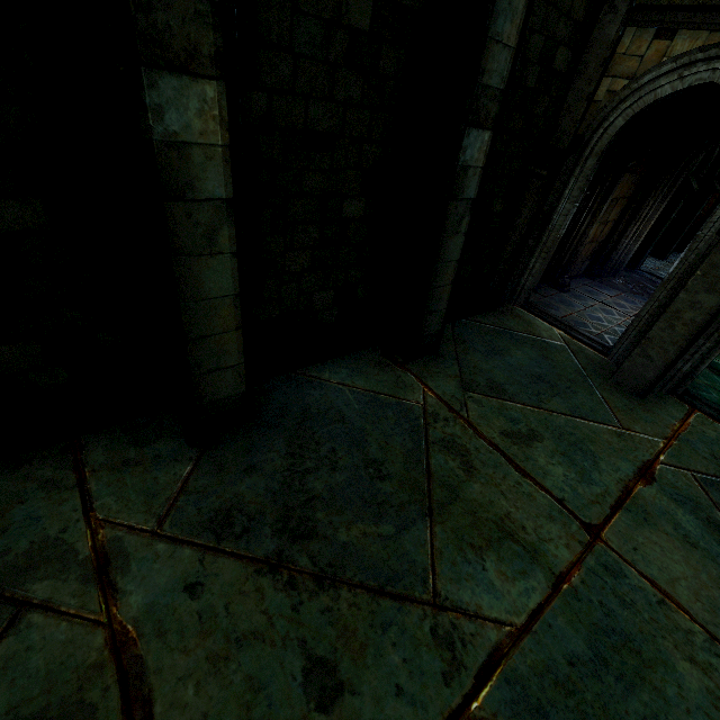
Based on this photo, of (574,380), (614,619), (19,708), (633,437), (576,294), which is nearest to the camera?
(19,708)

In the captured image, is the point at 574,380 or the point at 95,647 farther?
the point at 574,380

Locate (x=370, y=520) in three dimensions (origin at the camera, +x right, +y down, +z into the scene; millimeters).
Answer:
(103, 1544, 3467)

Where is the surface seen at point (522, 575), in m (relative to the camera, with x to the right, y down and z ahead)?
(1.50, 1.98, 3.31)

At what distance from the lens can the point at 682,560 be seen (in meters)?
3.73

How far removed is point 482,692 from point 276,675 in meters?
1.48

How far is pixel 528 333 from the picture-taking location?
7129mm

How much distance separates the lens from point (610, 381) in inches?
246

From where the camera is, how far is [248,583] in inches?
113

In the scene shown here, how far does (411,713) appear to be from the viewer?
2436 millimetres

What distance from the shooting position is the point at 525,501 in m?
3.97

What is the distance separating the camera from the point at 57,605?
2545 mm

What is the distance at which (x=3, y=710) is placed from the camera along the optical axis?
2125 mm

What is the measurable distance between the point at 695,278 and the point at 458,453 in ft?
14.1

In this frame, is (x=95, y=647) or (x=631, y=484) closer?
(x=95, y=647)

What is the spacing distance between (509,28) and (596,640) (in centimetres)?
579

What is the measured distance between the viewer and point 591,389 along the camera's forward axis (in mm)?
5949

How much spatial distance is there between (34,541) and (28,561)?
0.16 m

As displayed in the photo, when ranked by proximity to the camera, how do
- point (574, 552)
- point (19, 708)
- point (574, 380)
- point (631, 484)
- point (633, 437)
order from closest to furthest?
1. point (19, 708)
2. point (574, 552)
3. point (631, 484)
4. point (633, 437)
5. point (574, 380)

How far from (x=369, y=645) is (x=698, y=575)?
11.4 feet

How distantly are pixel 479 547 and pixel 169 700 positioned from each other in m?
2.66

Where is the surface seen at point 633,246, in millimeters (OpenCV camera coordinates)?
(8020, -3310, 10539)
